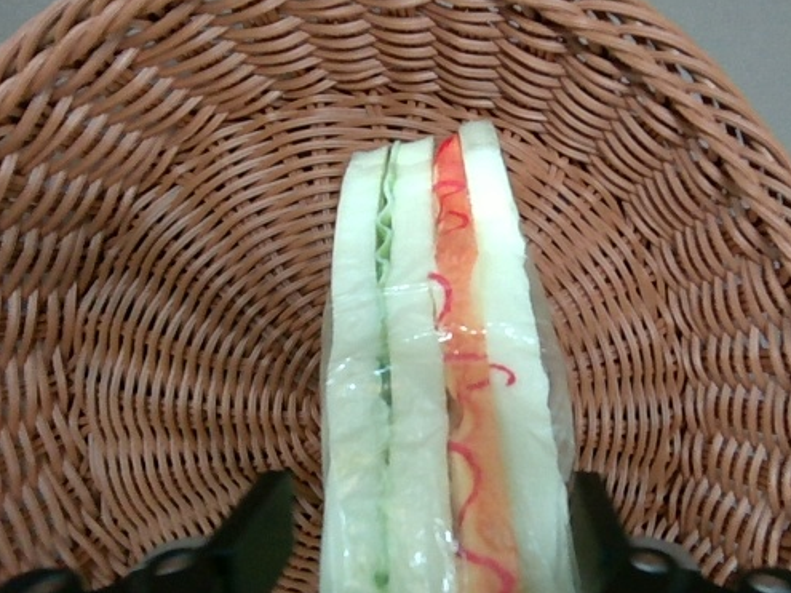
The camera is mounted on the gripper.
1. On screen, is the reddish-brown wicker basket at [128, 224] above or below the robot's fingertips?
Above.
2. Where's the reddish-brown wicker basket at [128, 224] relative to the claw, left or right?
Left.
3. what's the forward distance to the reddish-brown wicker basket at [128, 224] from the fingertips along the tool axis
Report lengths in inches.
2.4in.
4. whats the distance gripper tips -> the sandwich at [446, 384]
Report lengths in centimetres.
4.4cm.
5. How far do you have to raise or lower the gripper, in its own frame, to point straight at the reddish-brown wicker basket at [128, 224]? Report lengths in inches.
Up 2.7in.
